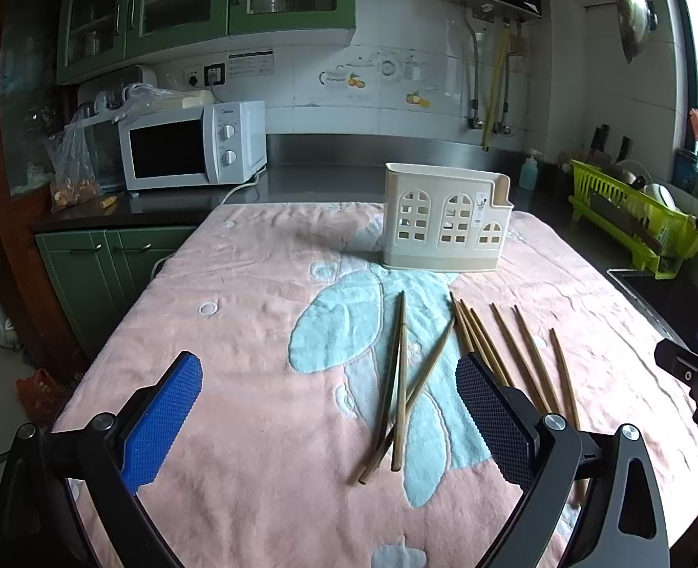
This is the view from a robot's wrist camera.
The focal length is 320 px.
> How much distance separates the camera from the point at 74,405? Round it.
about 20 cm
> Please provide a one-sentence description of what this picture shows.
The picture shows a kitchen in which several wooden sticks and a cream plastic holder rest on a pink and blue cloth in front of a gripper, with a microwave and green cabinets behind.
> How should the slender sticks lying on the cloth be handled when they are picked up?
They should be grasped gently near the middle, as they are thin and may roll or slip.
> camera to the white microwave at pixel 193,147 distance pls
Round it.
about 77 cm
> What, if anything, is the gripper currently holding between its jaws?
The gripper is not holding anything between its jaws.
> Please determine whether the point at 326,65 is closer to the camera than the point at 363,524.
no
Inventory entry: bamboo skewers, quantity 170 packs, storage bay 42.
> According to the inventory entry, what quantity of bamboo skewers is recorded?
The recorded quantity is 170 packs.
